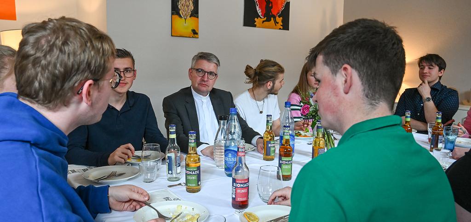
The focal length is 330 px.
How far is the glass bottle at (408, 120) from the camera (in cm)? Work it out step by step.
Endpoints: (406, 110), (408, 132)
True size: about 15.7 cm
Apparent size = sqrt((408 - 406)^2 + (132 - 110)^2) = 22 px
Distance from the camera = focal length * true size / apparent size = 330 * 15.7 / 22 = 235.5 cm
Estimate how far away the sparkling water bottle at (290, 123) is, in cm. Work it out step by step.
Endpoints: (290, 102), (293, 156)
True size: about 38.8 cm
Apparent size = sqrt((293 - 290)^2 + (156 - 102)^2) = 54 px
Distance from the camera = focal length * true size / apparent size = 330 * 38.8 / 54 = 237.1 cm
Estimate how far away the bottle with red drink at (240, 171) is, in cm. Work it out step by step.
Endpoints: (240, 140), (240, 211)
True size: about 27.6 cm
Apparent size = 211 - 140 = 71 px
Distance from the camera = focal length * true size / apparent size = 330 * 27.6 / 71 = 128.3 cm
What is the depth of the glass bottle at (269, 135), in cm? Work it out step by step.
Endpoints: (269, 114), (268, 161)
True size: about 27.7 cm
Apparent size = sqrt((269 - 268)^2 + (161 - 114)^2) = 47 px
Distance from the camera = focal length * true size / apparent size = 330 * 27.7 / 47 = 194.5 cm
